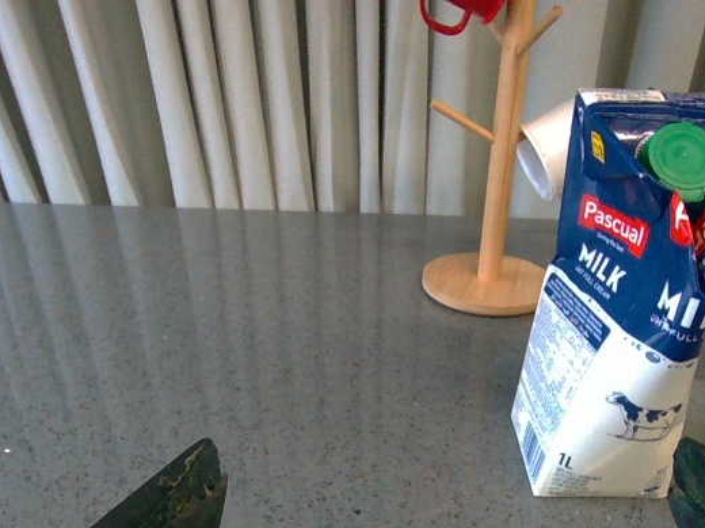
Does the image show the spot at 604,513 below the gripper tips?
Yes.
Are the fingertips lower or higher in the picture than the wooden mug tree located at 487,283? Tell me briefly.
In the picture, the fingertips appear lower than the wooden mug tree located at 487,283.
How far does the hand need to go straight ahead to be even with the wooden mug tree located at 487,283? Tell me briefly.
39cm from the fingertips.
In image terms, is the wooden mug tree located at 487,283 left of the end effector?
no
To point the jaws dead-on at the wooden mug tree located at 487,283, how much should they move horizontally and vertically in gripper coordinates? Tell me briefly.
Shift 8cm right and 15cm down.
